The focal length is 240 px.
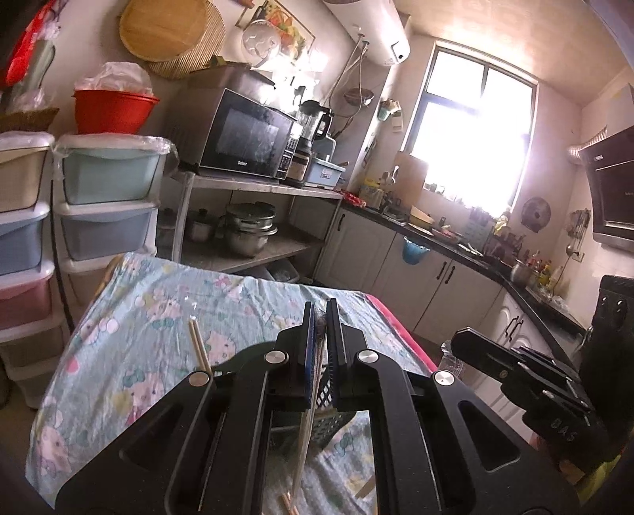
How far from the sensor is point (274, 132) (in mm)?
849

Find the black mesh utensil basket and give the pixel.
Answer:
(329, 400)

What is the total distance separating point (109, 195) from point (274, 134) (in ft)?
2.084

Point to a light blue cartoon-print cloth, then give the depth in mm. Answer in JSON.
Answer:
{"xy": [139, 337], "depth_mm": 324}

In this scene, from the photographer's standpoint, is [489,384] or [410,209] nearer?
[489,384]

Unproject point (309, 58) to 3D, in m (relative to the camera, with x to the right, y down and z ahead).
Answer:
(-0.041, -1.233, 1.193)

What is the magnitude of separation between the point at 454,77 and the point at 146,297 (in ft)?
9.085

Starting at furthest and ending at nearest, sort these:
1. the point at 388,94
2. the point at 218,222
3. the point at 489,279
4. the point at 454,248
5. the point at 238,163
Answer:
the point at 388,94 → the point at 454,248 → the point at 489,279 → the point at 218,222 → the point at 238,163

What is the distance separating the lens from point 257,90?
673 mm

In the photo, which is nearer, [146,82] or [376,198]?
[146,82]

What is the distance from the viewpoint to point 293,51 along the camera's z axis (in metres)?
1.059

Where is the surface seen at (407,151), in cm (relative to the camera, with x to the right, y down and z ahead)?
(82.1, -91.5, 195.7)

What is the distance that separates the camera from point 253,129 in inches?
29.70

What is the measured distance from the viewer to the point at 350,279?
1.696 meters

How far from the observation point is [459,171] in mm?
1784

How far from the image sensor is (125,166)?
0.443 meters

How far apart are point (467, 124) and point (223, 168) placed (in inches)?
84.01

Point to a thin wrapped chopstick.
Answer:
[305, 448]

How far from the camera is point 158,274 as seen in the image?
0.496m

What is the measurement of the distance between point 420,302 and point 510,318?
636mm
